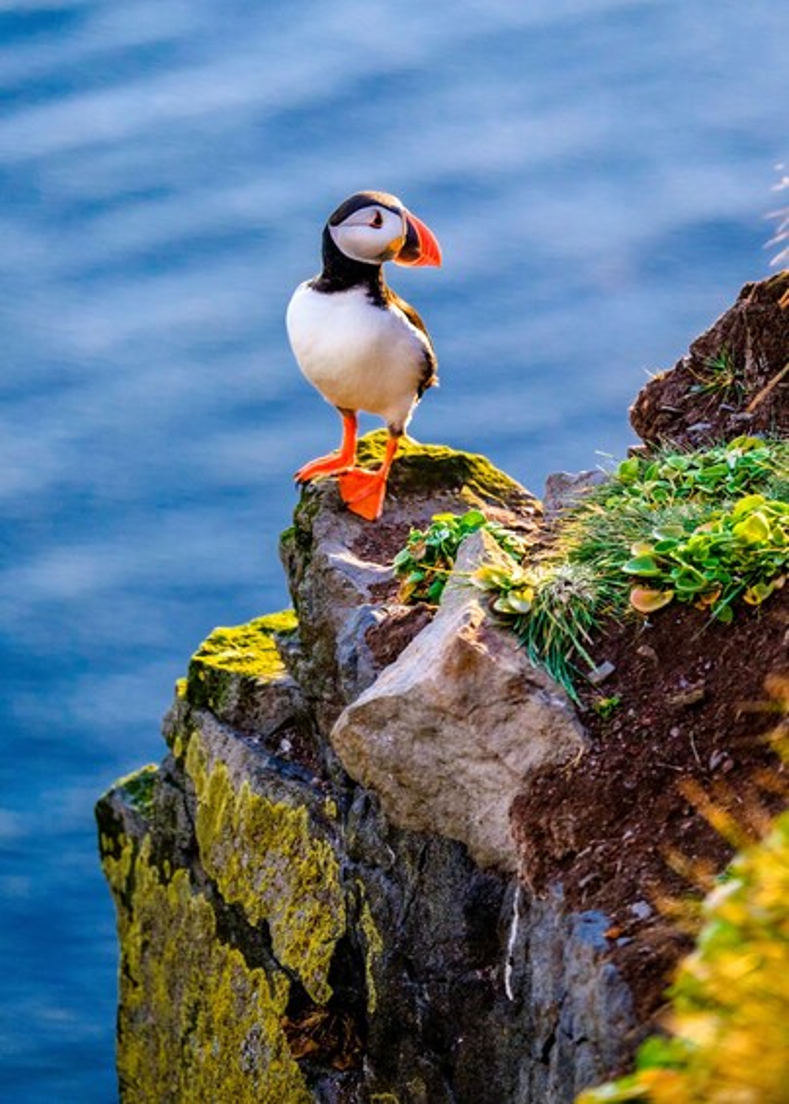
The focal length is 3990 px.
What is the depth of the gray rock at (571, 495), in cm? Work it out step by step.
Edge pixels: (546, 522), (600, 469)
Real size ≈ 24.3 cm
Size in the image = √((600 - 546)² + (522 - 469)²) = 76 px
Depth = focal length · real size / size in the image = 3990 · 24.3 / 76 = 1275.8 cm
